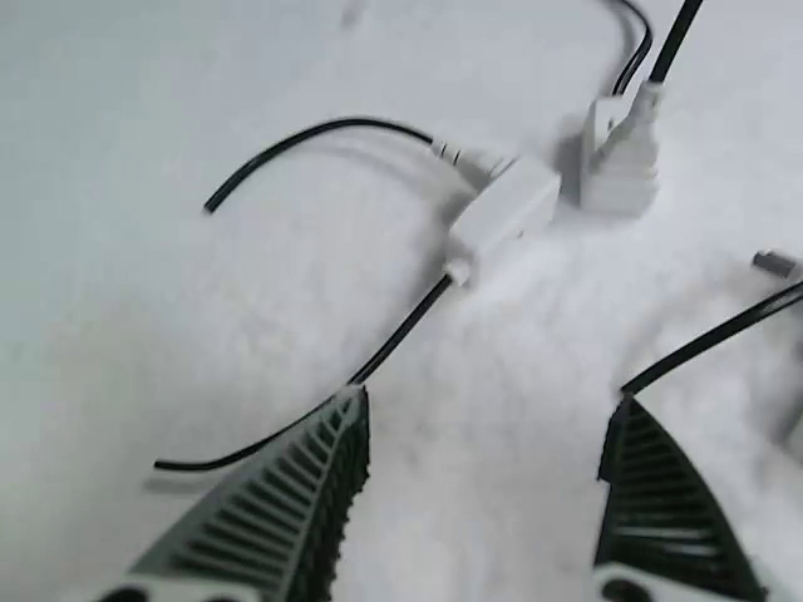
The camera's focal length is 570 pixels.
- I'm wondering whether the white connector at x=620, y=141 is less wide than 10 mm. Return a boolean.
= false
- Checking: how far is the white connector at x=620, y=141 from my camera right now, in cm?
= 20.2
